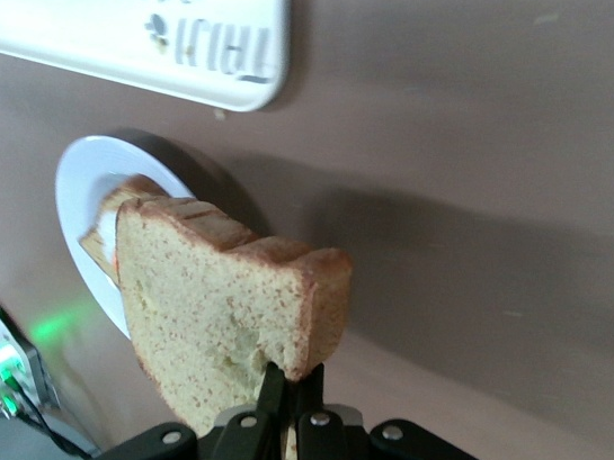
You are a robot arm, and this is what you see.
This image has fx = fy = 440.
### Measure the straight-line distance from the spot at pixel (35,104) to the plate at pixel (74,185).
11.3 cm

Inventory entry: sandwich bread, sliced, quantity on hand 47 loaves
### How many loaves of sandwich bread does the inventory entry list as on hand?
The entry lists 47 loaves on hand.

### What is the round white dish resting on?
A brownish-grey surface

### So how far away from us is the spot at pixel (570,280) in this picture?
20.5 cm

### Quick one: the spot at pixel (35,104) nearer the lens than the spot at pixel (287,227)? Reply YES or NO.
NO

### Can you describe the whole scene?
A black gripper is holding a slice of bread by its edge, above a brownish-grey surface. Behind the slice is a round white plate with another piece of bread on it, and part of a white tray with grey lettering shows at the top. A device with glowing green lights and dark cables is at the lower left.

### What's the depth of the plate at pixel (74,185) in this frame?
36.5 cm

